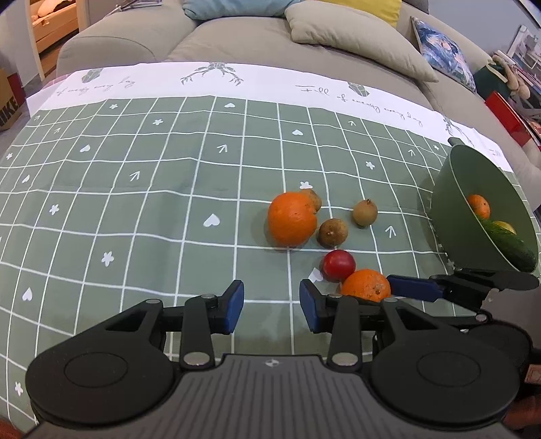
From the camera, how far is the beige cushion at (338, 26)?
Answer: 49.5 cm.
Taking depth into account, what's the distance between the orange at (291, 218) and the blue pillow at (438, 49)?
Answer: 110.9 cm.
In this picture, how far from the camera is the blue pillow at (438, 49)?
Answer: 68.0 cm.
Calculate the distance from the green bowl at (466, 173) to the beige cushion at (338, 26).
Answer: 50.7 cm.
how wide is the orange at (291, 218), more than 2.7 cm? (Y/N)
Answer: Y.
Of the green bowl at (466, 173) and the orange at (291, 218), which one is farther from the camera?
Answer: The green bowl.
